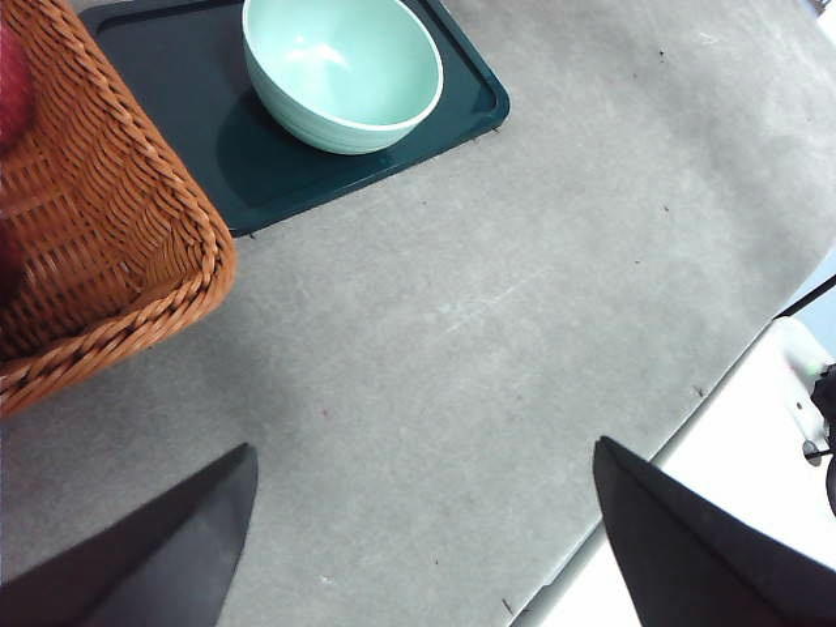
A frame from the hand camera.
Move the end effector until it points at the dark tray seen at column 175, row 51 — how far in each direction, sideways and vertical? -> Left: 15.6 centimetres, up: 9.4 centimetres.
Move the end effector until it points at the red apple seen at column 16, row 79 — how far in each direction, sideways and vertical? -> Left: 17.8 centimetres, up: 7.7 centimetres.
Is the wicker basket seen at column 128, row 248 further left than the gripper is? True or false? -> True.
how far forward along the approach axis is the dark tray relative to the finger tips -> ~29.6 centimetres.
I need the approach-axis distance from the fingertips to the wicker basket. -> ~18.1 centimetres.
